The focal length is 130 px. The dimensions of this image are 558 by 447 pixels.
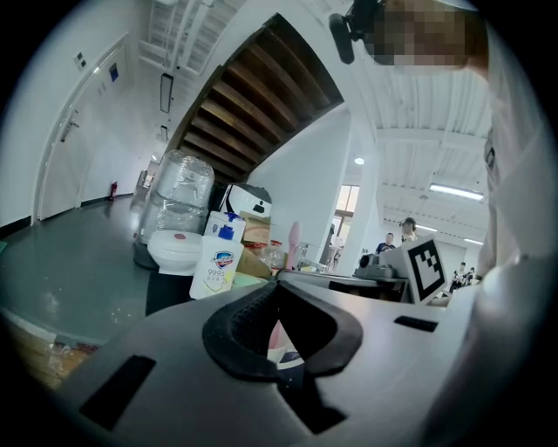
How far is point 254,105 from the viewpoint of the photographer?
4.298ft

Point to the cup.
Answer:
[286,354]

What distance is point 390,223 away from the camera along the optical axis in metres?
5.19

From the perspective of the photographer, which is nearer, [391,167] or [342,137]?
[342,137]

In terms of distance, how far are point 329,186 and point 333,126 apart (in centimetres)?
87.8

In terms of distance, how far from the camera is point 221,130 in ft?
5.03

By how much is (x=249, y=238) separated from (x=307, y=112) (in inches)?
67.02

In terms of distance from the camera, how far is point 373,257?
14.0 centimetres

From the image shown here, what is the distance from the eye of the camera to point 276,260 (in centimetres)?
129.8

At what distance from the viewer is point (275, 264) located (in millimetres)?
1274

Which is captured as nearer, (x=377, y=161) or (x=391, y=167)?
(x=377, y=161)

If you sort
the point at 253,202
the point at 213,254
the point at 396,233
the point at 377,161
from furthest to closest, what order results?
the point at 396,233, the point at 377,161, the point at 253,202, the point at 213,254

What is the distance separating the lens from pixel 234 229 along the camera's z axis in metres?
0.98

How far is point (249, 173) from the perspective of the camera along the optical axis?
2.21m

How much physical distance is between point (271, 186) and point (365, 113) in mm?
1552

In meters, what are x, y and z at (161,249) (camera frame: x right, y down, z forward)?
(-0.711, 0.173, 0.635)

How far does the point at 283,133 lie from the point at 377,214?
487.3 cm

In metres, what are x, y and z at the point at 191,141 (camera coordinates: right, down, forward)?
(-1.227, -1.111, 1.484)
